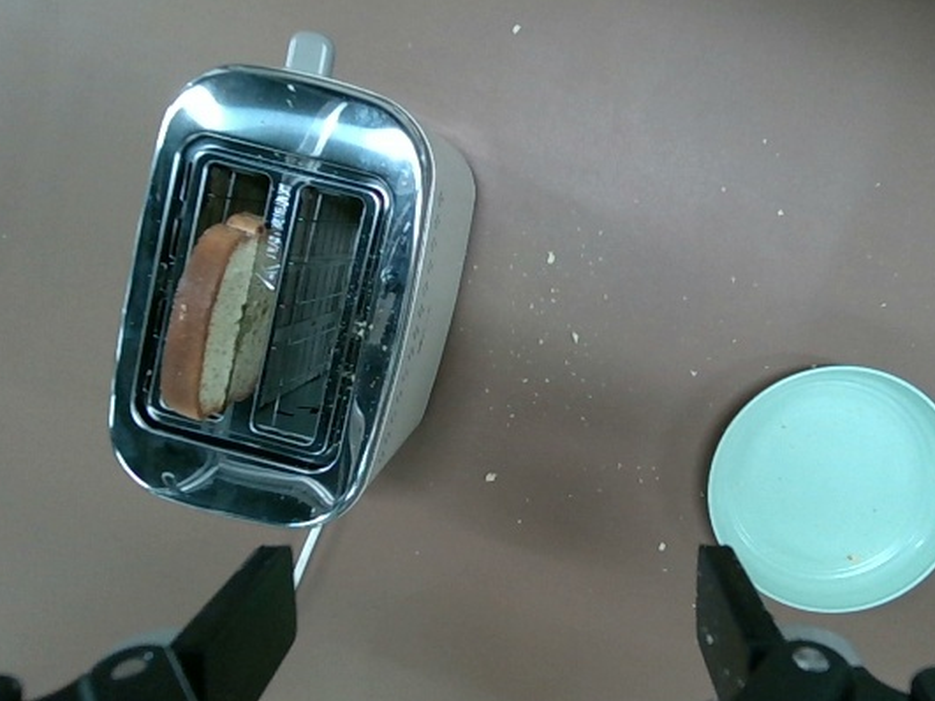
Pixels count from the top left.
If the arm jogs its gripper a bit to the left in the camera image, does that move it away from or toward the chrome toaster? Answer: Toward
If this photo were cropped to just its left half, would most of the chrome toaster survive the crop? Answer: Yes
